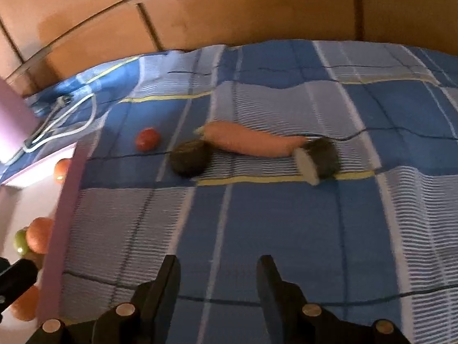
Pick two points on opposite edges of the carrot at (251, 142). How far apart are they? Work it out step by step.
True span ~ 2.4 cm
Edge pixels: (249, 155), (254, 130)
Span in the image = sqrt((254 - 249)**2 + (155 - 130)**2) = 25 px
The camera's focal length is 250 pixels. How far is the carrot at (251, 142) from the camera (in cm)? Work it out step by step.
Depth = focal length * true span / span in the image = 250 * 2.4 / 25 = 24.0 cm
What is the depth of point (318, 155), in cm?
18.0
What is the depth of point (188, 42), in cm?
42.1
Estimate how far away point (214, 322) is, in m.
0.151
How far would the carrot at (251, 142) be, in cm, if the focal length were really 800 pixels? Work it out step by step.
Depth = focal length * true span / span in the image = 800 * 2.4 / 25 = 76.8 cm
